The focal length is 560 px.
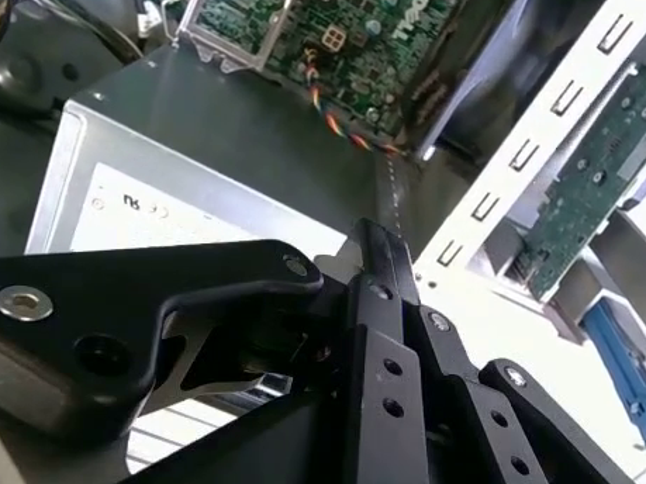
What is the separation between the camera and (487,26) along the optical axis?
205 mm

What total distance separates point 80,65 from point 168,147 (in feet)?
0.595

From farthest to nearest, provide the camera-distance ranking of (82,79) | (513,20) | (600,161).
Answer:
(82,79)
(600,161)
(513,20)

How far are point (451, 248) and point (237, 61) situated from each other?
0.564 feet

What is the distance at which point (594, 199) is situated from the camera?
30.4 centimetres

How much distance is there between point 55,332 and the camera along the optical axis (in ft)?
0.229

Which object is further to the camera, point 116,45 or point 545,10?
point 116,45

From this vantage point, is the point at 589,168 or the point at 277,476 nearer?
the point at 277,476

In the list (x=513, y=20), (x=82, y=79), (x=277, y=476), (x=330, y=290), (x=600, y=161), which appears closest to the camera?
(x=277, y=476)

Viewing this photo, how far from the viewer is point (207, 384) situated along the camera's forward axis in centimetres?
10.3

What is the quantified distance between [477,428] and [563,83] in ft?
0.430

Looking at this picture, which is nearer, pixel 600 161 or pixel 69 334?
pixel 69 334

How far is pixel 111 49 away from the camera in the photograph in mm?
332

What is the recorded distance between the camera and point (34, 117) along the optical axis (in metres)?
0.365

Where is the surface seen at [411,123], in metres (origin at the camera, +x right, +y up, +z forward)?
(0.038, 0.050, 0.236)

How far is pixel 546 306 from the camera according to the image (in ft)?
1.041

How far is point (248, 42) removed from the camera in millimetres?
327

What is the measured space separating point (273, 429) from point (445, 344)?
0.161 feet

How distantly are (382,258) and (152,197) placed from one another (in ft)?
0.382

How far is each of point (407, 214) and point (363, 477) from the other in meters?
0.215

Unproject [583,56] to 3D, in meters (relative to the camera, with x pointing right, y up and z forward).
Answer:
(0.081, 0.057, 0.171)

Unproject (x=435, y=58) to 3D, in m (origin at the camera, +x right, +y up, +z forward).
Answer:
(0.052, 0.085, 0.259)

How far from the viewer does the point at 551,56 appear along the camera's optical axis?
18.3cm
